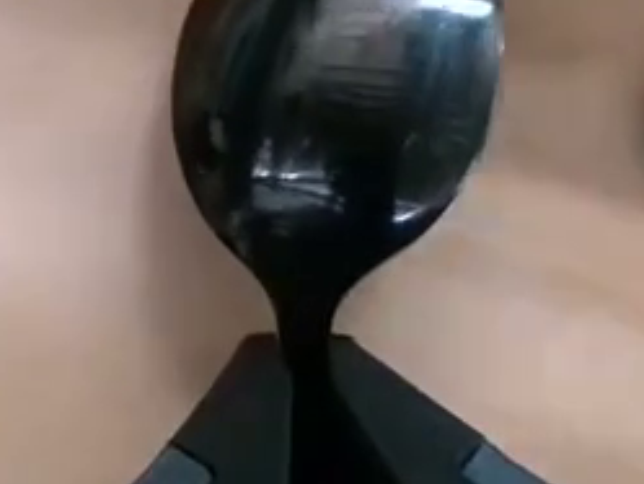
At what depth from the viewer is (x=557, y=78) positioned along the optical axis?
4.29 inches

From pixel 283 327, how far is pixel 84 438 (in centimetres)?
3.4

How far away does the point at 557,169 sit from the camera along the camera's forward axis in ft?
0.36

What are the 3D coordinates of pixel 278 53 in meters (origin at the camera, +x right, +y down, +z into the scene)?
(-0.005, -0.019, 0.086)

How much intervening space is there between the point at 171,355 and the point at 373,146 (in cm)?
4.0

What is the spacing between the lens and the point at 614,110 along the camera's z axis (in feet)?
0.36

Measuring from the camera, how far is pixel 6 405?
10.6 cm

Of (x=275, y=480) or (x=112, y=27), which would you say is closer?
(x=275, y=480)

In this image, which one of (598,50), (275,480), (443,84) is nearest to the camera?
(275,480)

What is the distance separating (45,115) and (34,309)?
0.03m

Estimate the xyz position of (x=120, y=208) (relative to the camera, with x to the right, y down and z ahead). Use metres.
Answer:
(-0.026, -0.004, 0.106)

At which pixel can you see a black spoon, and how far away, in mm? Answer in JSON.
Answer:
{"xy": [337, 40], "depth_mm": 86}

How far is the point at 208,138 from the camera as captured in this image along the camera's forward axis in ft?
0.29

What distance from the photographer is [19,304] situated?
105mm

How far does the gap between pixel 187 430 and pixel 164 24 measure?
5.3cm

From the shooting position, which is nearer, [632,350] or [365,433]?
[365,433]

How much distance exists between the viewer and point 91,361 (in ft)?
0.35

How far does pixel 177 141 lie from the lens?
9.1cm
